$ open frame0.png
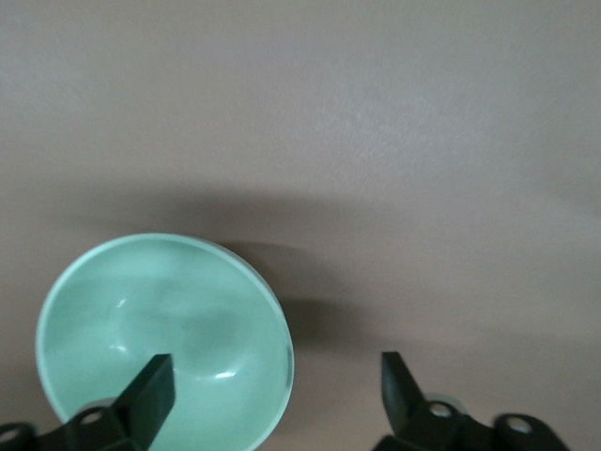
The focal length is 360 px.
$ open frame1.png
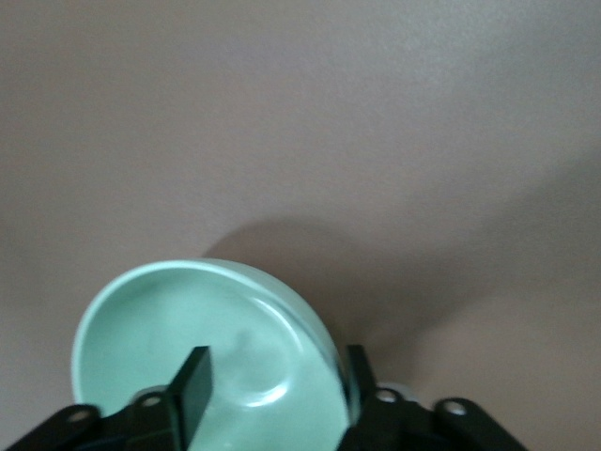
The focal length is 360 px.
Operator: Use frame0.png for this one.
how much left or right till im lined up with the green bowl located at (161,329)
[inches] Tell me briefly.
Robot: Roughly 3.1 in to the left.
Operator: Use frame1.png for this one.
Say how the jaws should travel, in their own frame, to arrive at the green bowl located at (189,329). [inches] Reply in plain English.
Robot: Approximately 1.9 in to the left, 0.1 in up and 1.1 in forward.
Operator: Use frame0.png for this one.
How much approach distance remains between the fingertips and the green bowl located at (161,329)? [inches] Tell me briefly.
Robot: 2.6 in along the approach axis.
